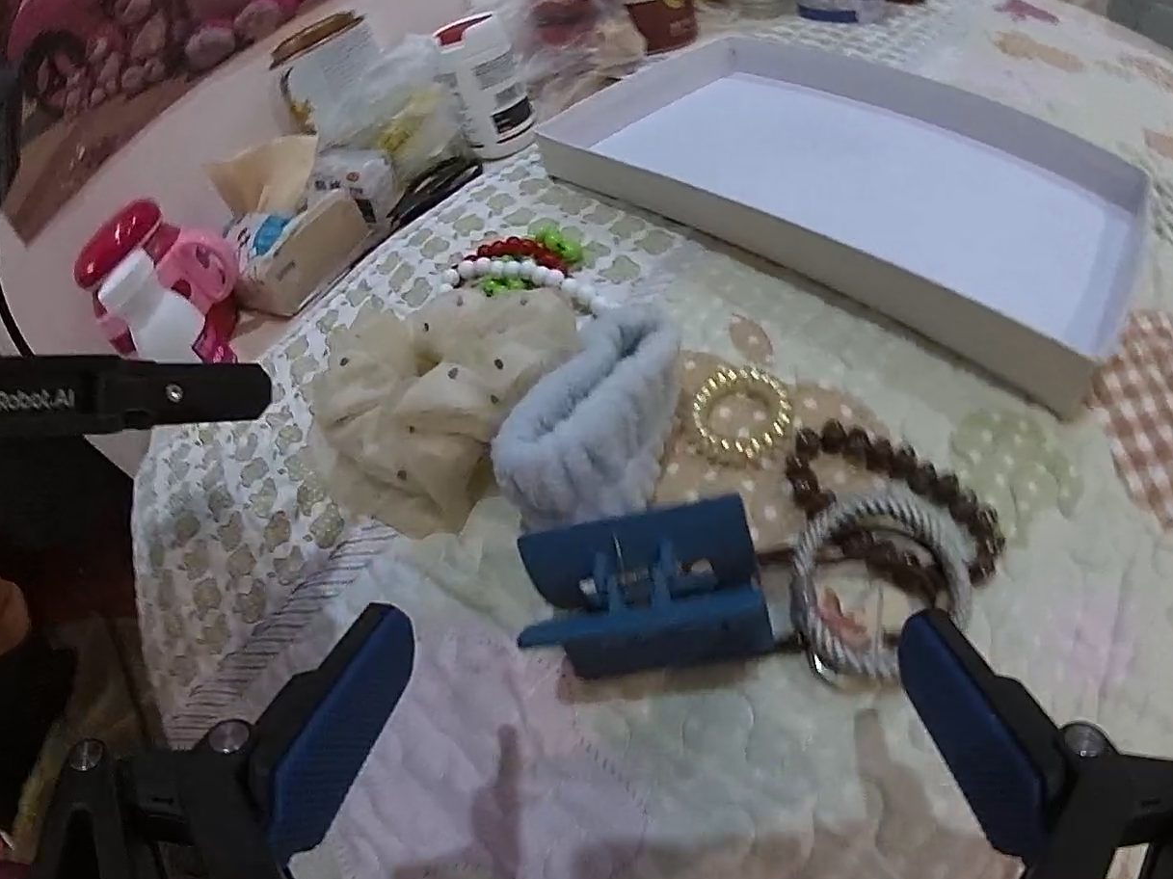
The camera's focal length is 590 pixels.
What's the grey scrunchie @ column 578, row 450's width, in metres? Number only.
0.051

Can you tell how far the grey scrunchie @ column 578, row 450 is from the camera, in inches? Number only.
6.9

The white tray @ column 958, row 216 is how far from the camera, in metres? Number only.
0.269

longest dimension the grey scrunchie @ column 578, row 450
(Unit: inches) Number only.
3.2

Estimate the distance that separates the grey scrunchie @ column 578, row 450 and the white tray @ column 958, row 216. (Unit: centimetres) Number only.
24.2

